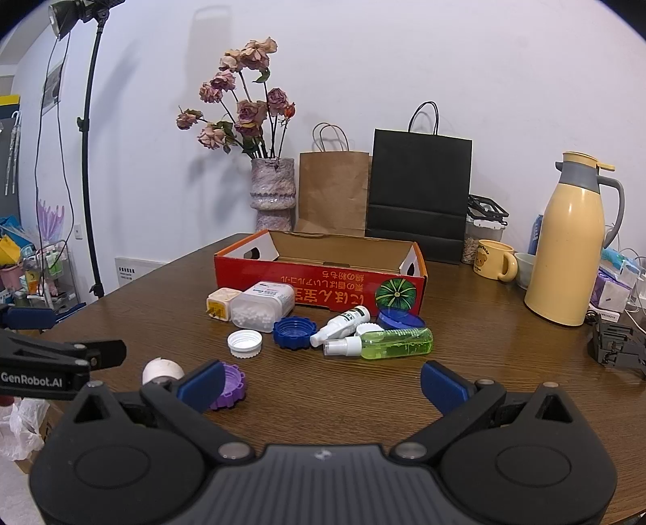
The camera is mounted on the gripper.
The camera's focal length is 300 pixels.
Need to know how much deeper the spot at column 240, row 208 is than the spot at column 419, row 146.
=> 30.9cm
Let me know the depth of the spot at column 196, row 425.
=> 6.3cm
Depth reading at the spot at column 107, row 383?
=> 26.4cm
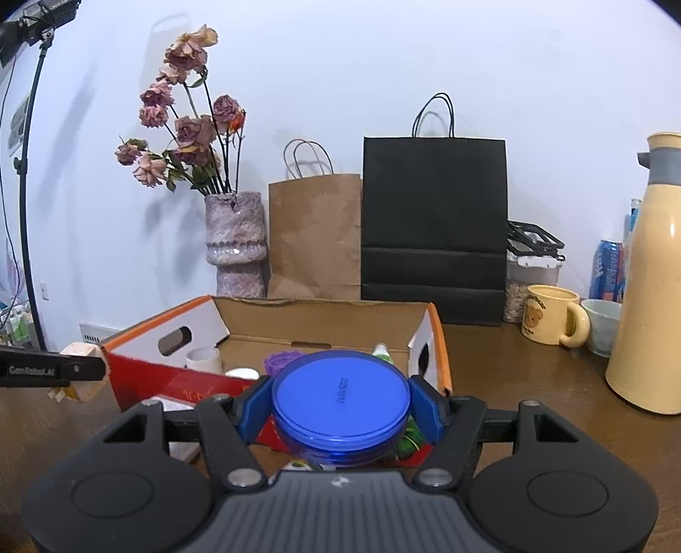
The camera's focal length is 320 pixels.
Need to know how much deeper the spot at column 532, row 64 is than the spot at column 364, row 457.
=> 40.9cm
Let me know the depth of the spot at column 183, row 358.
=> 37.8cm
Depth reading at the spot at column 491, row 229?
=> 50.7cm
